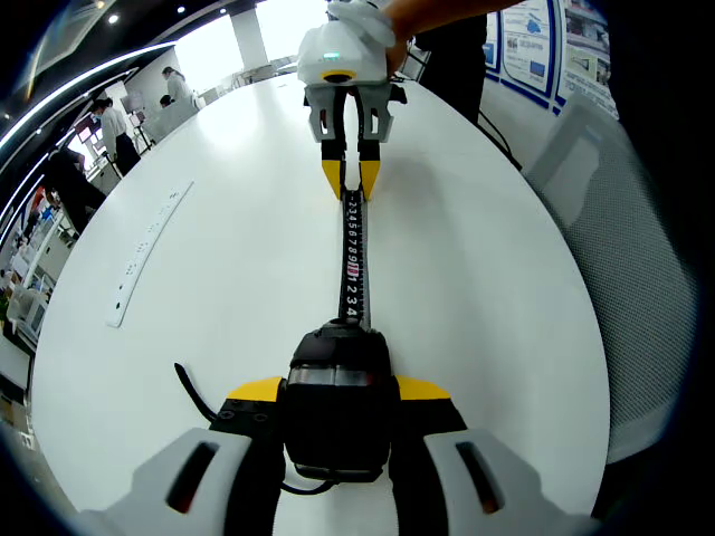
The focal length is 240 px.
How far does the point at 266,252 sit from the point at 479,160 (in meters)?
0.335

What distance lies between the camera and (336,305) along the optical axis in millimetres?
186

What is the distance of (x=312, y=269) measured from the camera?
0.209m

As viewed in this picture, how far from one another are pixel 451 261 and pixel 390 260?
0.187ft

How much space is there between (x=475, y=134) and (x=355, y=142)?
0.801 ft

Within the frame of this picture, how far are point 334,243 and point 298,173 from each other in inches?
5.83

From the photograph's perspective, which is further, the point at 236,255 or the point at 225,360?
the point at 236,255

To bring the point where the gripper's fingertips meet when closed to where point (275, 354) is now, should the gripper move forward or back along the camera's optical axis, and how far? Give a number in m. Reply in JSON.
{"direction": "forward", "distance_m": 0.051}

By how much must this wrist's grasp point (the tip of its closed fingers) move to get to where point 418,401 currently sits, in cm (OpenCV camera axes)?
(2.5, -0.7, -3.5)

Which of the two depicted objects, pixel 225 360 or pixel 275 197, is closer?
pixel 225 360

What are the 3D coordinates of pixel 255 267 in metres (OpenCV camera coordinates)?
(-0.089, -0.004, 0.217)

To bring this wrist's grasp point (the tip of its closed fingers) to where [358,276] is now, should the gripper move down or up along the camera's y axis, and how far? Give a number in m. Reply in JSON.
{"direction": "up", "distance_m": 0.055}

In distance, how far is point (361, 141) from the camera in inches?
8.18

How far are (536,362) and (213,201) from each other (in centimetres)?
42.5

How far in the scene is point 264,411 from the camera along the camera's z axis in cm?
7.5

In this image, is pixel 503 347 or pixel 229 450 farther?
pixel 503 347

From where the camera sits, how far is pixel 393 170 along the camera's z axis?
0.288 metres

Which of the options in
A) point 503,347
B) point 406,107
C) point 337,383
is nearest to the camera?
point 337,383

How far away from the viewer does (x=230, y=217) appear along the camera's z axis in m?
0.268

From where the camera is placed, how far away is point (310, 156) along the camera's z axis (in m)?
0.331

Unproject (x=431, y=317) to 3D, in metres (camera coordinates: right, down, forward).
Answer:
(0.065, 0.036, 0.173)

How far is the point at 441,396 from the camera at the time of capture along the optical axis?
0.081 metres

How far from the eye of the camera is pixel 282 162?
0.333 m

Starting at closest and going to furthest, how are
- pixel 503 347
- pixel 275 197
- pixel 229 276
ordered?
pixel 503 347, pixel 229 276, pixel 275 197

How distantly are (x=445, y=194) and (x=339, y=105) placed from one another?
157mm

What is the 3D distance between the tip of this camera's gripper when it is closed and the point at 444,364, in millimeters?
75

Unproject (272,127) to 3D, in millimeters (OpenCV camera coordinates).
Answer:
(-172, -328, 447)
